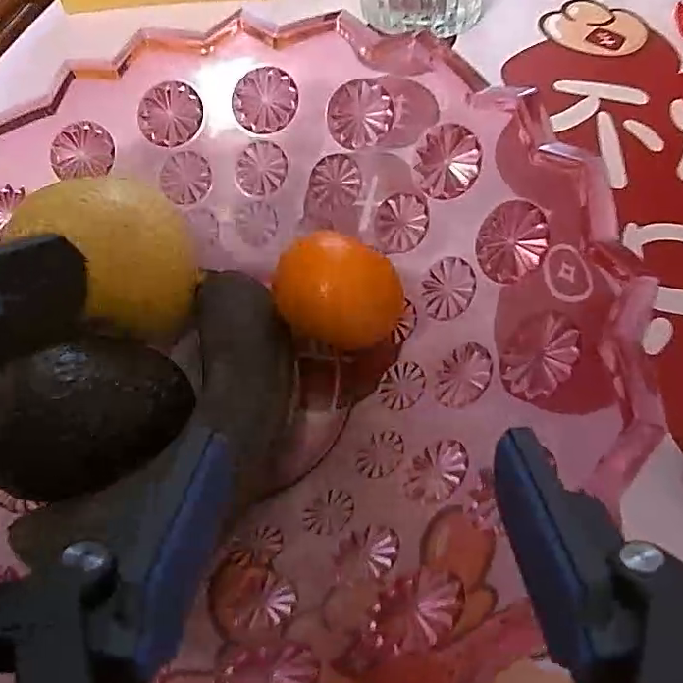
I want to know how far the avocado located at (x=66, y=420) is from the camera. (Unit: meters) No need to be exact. 0.16
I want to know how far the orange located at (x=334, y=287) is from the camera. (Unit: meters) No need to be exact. 0.19
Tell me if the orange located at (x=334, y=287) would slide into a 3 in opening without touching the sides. Yes
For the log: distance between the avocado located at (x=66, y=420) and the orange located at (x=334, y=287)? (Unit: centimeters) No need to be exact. 9
